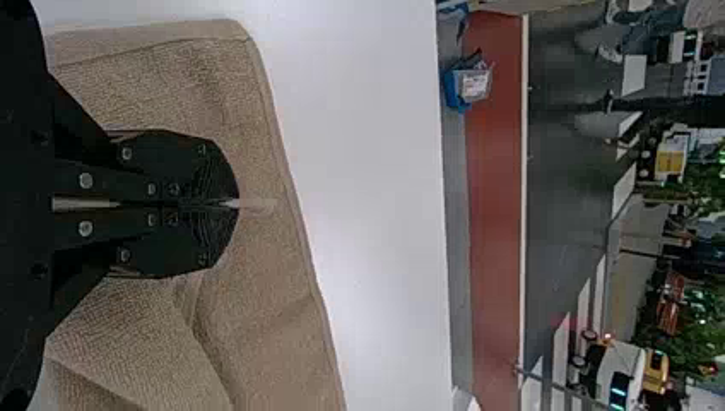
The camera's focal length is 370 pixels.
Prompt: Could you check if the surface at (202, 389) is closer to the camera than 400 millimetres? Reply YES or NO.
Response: YES

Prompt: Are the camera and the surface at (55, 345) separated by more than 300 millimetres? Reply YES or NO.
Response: NO

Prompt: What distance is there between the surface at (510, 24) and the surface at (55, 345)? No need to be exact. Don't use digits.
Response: Two thousand seven hundred eighty-eight millimetres

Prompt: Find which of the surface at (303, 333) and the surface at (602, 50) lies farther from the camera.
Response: The surface at (602, 50)

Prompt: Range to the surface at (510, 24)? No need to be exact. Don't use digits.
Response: Two thousand four hundred twelve millimetres

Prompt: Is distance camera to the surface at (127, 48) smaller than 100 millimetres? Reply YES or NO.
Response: NO

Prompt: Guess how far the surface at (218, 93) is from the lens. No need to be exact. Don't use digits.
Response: Two hundred thirty-eight millimetres

